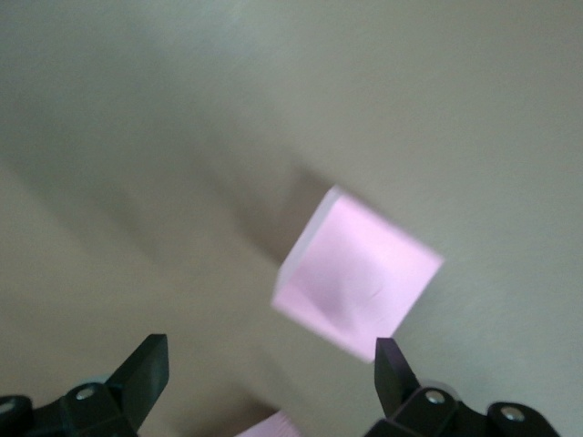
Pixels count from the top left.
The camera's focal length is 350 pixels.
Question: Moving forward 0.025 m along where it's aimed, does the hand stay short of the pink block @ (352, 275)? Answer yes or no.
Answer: No

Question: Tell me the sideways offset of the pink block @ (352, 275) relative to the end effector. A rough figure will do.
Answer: 0.04 m right, approximately.

